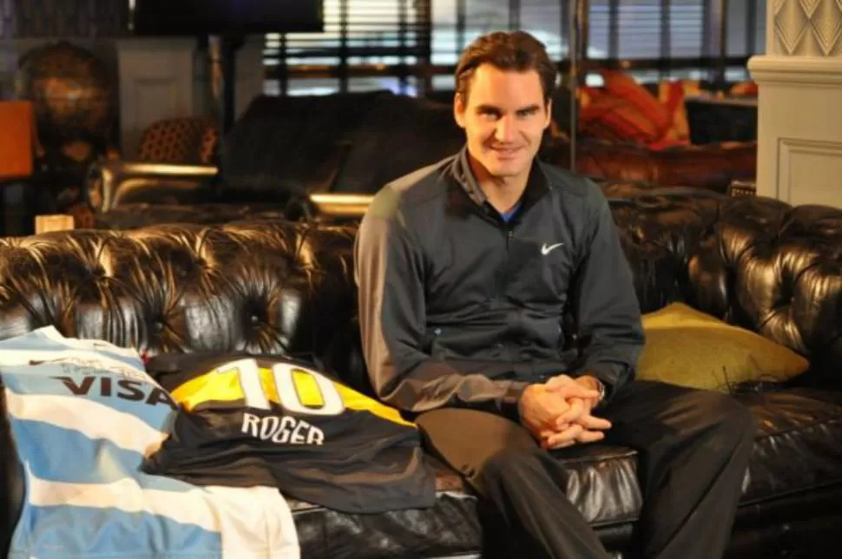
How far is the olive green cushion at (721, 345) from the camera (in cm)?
346.3
